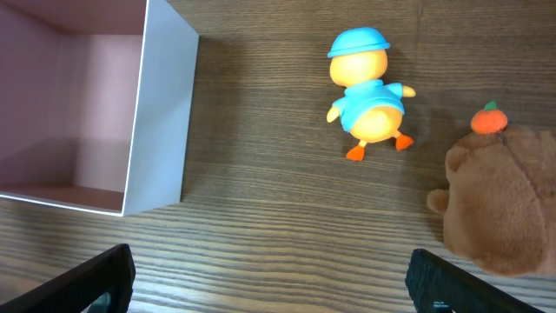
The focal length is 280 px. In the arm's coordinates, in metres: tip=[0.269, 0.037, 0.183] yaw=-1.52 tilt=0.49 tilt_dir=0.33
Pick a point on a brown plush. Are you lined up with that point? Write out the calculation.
Brown plush: at (497, 204)
Going straight down, the gripper lands at: (304, 198)
Gap right in the image ~ 0.138 m
Gap up in the image ~ 0.005 m (measured in the arm's xy plane; from this camera angle, the point appears below the landing spot)
Image right, in the arm's axes = (cos(yaw), sin(yaw)) = (cos(-1.52), sin(-1.52)) = (0.051, -0.999)
Image up, in the arm's axes = (-sin(yaw), cos(yaw)) = (0.999, 0.051)
Move = gap right * image right + gap up * image up = 0.138 * (0.051, -0.999) + 0.005 * (0.999, 0.051) = (0.012, -0.138) m
New position = tip + move = (0.269, 0.037) + (0.012, -0.138) = (0.281, -0.101) m
Distance to move = sqrt(0.012**2 + (-0.138)**2) = 0.139 m
Lined up (within 0.02 m)? 0.139 >= 0.02, so no
